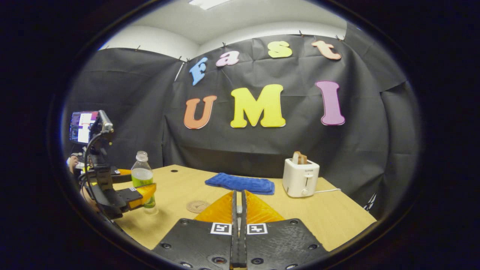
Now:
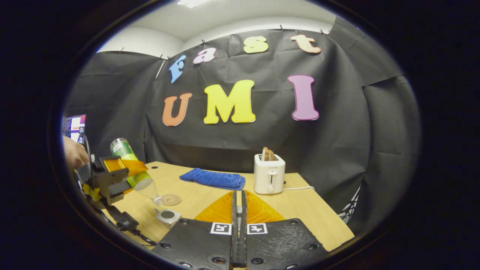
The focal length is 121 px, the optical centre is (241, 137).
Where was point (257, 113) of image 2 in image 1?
[287, 118]
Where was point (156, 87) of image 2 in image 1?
[176, 88]
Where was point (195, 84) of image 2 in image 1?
[219, 86]
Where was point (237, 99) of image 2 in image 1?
[266, 103]
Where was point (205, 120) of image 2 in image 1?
[232, 124]
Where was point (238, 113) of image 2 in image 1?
[268, 117]
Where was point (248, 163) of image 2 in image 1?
[277, 168]
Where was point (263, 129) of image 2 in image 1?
[293, 134]
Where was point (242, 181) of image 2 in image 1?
[272, 186]
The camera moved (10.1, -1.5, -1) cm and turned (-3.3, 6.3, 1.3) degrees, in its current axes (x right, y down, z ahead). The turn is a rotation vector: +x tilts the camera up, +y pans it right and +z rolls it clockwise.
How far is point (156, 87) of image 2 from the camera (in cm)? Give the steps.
In image 1: (176, 88)
Lens distortion: too large to triangulate
Depth ~ 103.8 cm
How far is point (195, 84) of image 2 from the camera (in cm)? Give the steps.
In image 1: (219, 86)
Lens distortion: too large to triangulate
Depth ~ 87.5 cm
